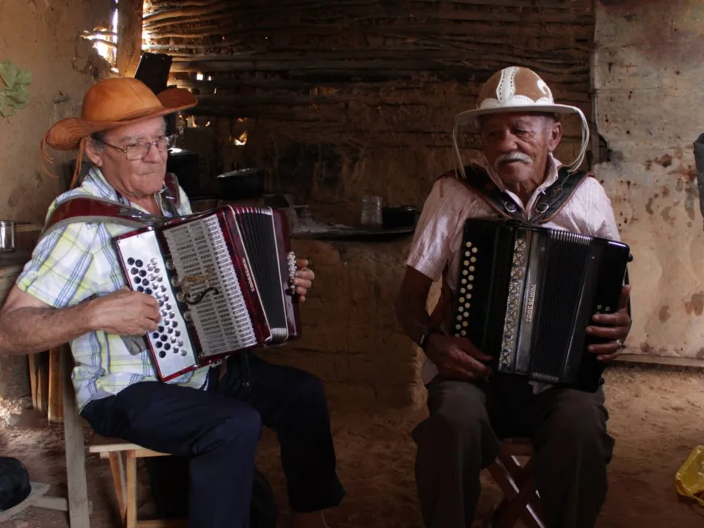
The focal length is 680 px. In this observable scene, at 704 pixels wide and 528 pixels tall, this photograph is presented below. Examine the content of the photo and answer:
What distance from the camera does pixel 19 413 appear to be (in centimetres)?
413

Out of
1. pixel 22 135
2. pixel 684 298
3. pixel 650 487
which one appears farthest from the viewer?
pixel 684 298

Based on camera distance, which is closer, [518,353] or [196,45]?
[518,353]

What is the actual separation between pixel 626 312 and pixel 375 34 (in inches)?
132

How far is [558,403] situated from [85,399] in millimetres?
1590

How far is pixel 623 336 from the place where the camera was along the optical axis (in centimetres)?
225

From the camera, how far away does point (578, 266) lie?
221 cm

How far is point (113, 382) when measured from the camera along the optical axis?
2.32m

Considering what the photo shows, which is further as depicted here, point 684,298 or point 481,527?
point 684,298

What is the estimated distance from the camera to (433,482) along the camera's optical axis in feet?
7.14

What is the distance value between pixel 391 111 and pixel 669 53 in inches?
76.6

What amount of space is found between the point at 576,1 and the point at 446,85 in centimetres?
104

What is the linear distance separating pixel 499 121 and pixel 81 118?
1.47 meters

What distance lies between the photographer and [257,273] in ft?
7.78

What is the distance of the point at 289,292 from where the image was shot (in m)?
2.49

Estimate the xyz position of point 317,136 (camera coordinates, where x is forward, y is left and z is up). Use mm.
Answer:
(5189, 263, 969)

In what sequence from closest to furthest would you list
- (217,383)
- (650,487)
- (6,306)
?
1. (6,306)
2. (217,383)
3. (650,487)

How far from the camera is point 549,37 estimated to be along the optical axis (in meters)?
4.80

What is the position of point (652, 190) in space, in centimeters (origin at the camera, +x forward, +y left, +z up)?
(479, -212, 52)

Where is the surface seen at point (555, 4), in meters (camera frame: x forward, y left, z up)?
(4.73, -1.41, 1.80)

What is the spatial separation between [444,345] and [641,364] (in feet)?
10.6

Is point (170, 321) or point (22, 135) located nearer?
point (170, 321)

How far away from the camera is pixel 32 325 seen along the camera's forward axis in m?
2.13
